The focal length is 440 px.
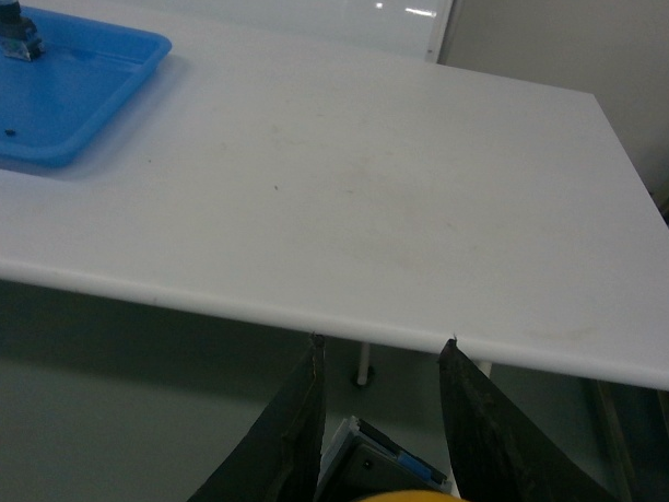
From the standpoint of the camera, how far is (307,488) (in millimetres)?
79

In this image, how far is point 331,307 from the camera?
350 mm

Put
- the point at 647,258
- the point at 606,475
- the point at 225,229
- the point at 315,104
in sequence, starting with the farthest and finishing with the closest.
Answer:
the point at 606,475, the point at 315,104, the point at 647,258, the point at 225,229

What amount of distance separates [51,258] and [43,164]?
115mm

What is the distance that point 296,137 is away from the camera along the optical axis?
0.501 m

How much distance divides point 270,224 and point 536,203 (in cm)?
29.2

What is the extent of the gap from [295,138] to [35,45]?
0.327 metres

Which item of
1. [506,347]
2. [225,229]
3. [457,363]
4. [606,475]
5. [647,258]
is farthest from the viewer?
[606,475]

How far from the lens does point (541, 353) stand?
35.0 cm

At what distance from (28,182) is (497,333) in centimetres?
43.0

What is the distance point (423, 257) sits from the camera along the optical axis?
1.318 feet

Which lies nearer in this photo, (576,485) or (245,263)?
(576,485)

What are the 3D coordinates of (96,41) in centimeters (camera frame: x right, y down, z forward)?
(-29.4, -26.0, 55.3)

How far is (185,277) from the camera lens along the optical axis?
35.1cm

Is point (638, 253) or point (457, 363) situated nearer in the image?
point (457, 363)

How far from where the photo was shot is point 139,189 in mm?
411

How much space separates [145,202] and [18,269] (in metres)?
0.111

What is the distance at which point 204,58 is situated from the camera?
1.944ft

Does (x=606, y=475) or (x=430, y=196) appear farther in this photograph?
(x=606, y=475)

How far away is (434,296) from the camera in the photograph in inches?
14.68

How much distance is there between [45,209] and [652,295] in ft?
1.824

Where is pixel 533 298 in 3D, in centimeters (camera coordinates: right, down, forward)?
(17.7, 4.2, 38.8)

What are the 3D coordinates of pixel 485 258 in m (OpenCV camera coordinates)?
(0.142, 0.007, 0.412)
